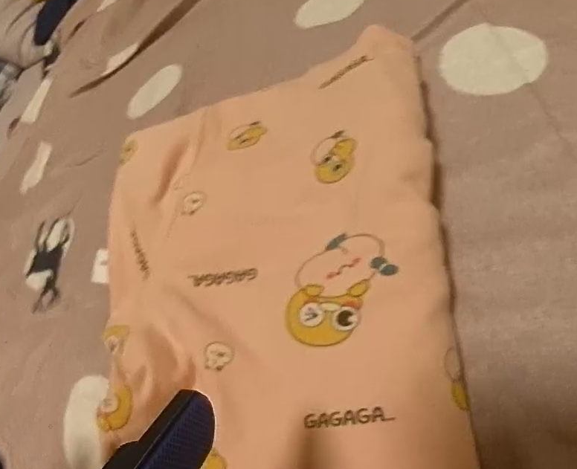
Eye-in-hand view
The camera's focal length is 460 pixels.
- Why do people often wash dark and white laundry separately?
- Dye from dark fabrics can run and stain the white ones.
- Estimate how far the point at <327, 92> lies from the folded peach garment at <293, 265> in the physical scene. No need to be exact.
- Approx. 10 cm
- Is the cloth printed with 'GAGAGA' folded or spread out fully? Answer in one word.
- Folded
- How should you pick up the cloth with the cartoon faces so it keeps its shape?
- Slide a finger under one edge, grip all the layers together and lift slowly while keeping it level.
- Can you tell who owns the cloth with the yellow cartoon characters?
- No, the photo can't show that.
